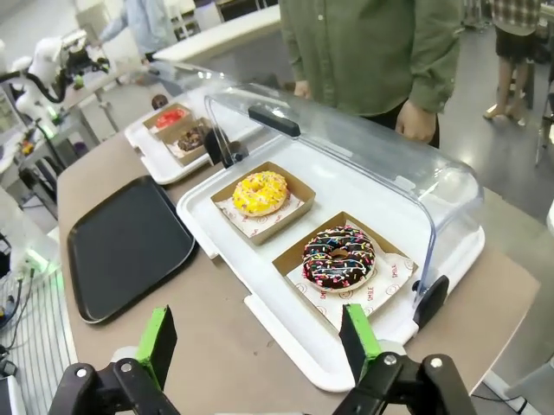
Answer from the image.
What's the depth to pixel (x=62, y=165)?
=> Around 1946 mm.
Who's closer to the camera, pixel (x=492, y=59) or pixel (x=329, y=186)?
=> Pixel (x=329, y=186).
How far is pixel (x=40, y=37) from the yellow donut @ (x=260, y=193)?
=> Around 4775 mm.
